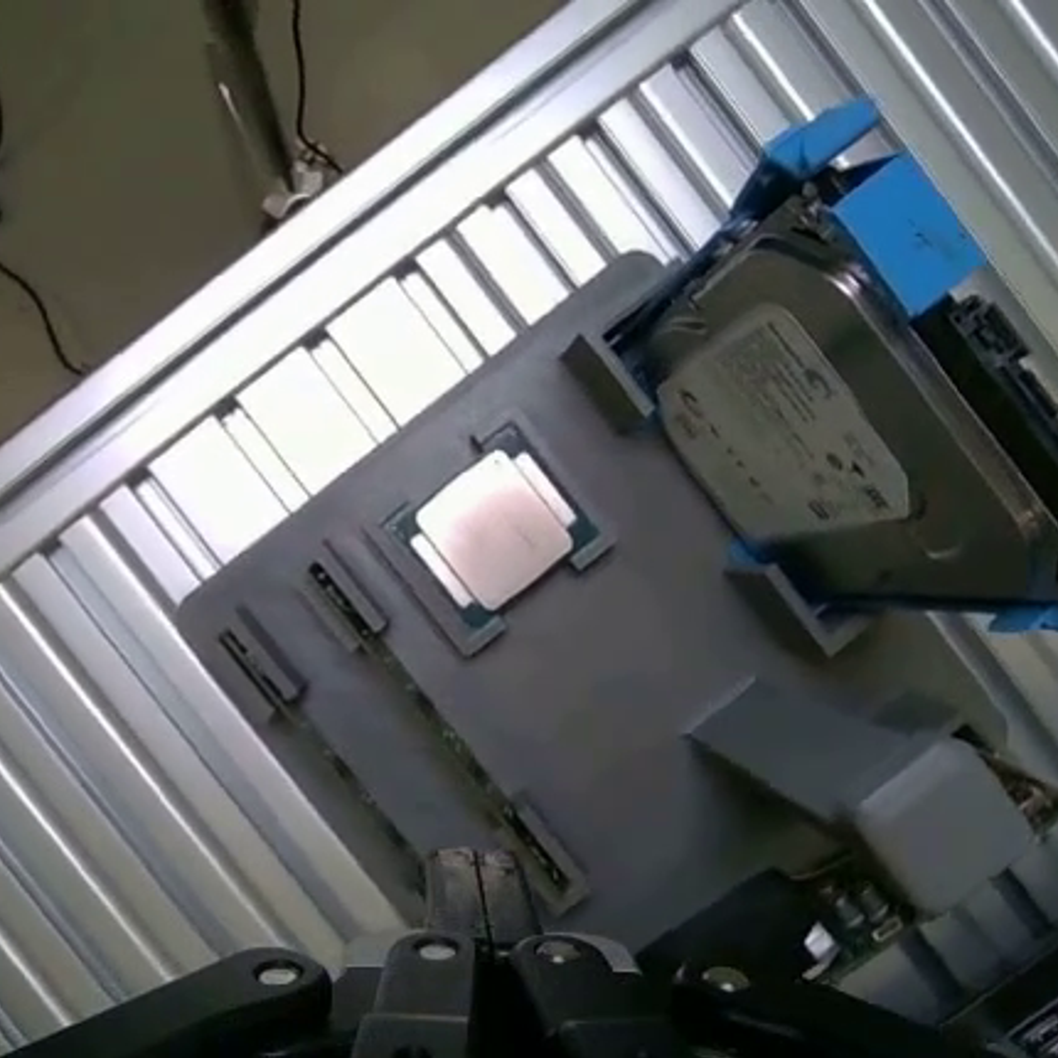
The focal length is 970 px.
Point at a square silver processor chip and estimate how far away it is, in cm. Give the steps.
Position in the image: (490, 535)
Edges: (437, 576), (552, 484)
Apparent size = sqrt((552 - 437)^2 + (576 - 484)^2) = 147 px
Physical size: about 4.9 cm
Depth = focal length * physical size / apparent size = 970 * 4.9 / 147 = 32.3 cm
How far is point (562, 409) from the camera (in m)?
0.330
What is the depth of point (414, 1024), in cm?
9.1
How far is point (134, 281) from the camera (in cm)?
116.4
